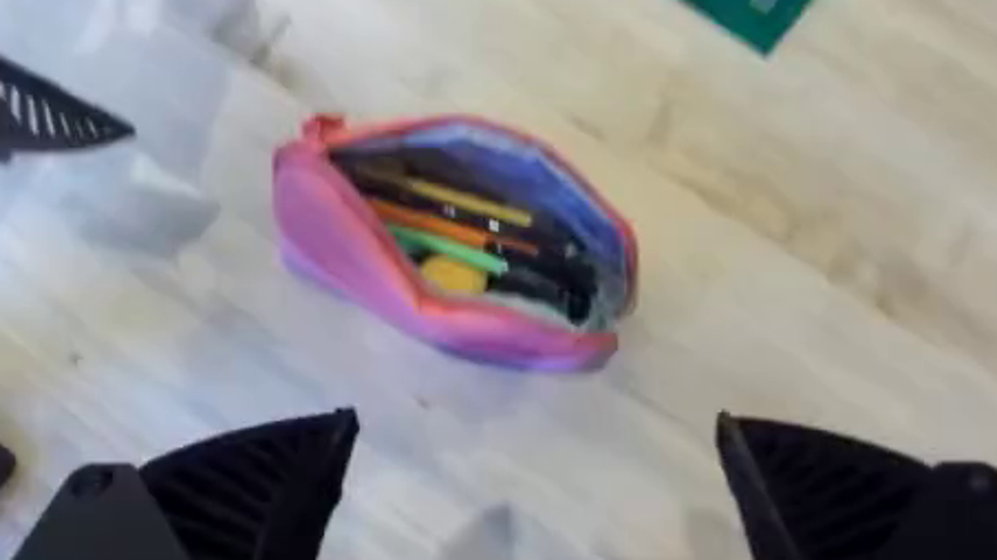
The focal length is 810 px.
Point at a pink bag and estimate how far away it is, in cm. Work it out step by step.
Location: (490, 327)
Endpoints: (275, 162), (633, 299)
Size in pixels = √((633 - 275)² + (299 - 162)²) = 383 px
Actual size ≈ 21.5 cm
Distance from the camera = focal length · actual size / size in pixels = 810 · 21.5 / 383 = 45.5 cm
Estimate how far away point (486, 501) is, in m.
0.486
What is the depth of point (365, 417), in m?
0.495
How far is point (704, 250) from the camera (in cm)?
51.7
